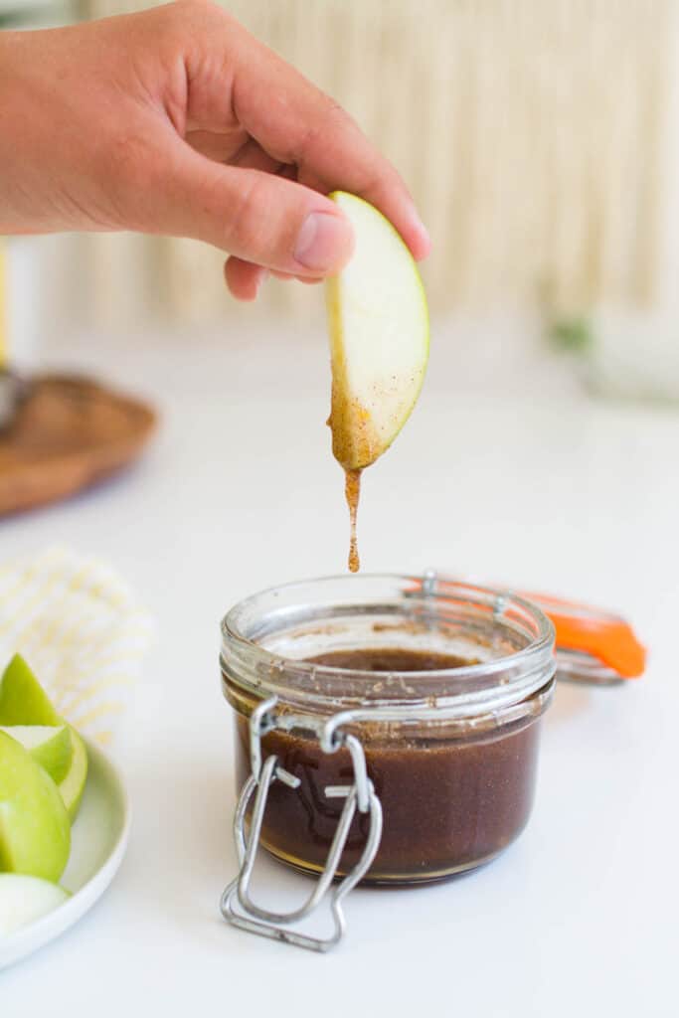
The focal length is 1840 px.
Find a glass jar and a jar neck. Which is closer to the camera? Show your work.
Glass jar: pixel (389, 718), depth ≈ 47.1 cm
Jar neck: pixel (395, 621), depth ≈ 57.0 cm
Depths: 47.1 < 57.0
Closer: glass jar
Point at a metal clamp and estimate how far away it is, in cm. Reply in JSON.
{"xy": [251, 841], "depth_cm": 47.8}
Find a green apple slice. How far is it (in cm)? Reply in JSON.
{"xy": [375, 338], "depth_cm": 51.3}
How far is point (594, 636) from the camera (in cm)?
59.4
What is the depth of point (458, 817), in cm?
48.4
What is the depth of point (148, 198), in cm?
52.5
